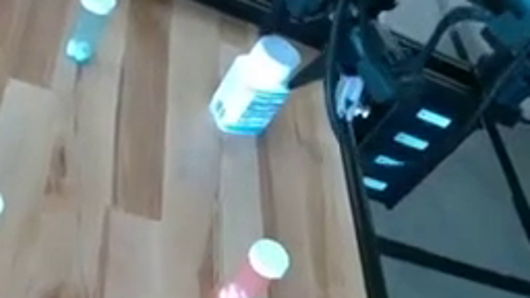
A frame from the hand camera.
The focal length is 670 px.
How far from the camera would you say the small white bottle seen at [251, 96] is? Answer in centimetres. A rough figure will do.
57 centimetres
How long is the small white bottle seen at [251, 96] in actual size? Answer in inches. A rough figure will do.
4 inches
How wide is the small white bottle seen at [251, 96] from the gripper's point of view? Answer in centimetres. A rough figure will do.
5 centimetres
